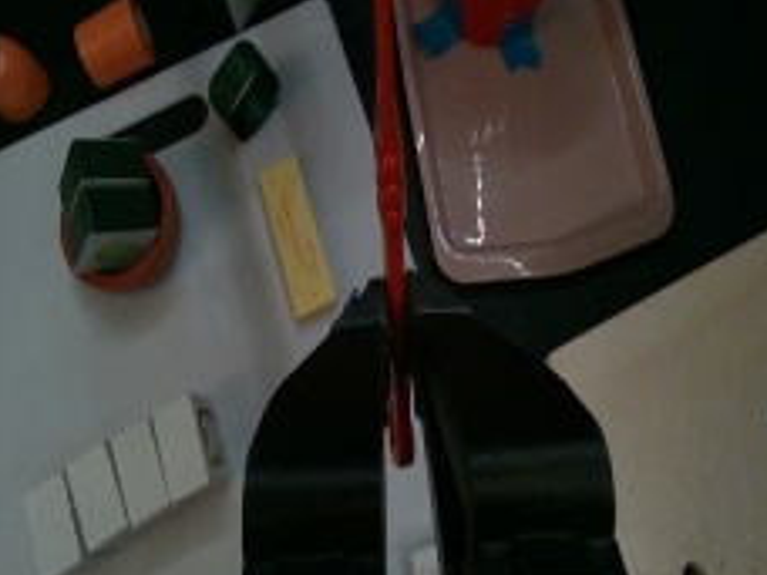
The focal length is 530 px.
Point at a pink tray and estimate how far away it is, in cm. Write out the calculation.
Location: (560, 169)
Endpoints: (407, 98), (632, 59)
Apparent size = √((632 − 407)² + (98 − 59)²) = 228 px
True size ≈ 14.6 cm
Distance from the camera = focal length × true size / apparent size = 530 × 14.6 / 228 = 33.9 cm
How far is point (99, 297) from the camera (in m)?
0.328
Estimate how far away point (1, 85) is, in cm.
34.4
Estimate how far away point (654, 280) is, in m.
0.310
